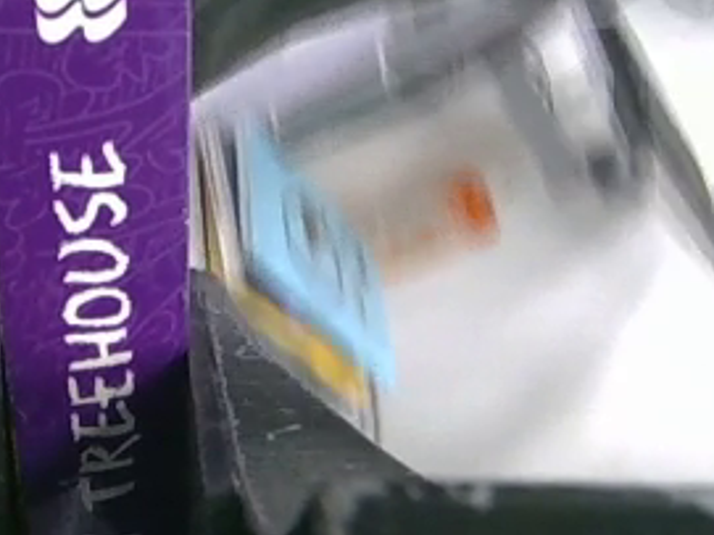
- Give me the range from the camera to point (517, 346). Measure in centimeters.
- 107.5 centimeters
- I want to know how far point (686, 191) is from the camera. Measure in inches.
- 35.6 inches
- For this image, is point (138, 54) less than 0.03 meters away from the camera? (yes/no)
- No
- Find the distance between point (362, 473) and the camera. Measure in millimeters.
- 77 millimeters
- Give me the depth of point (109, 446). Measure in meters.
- 0.081 meters
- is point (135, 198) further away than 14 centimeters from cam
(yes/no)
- No
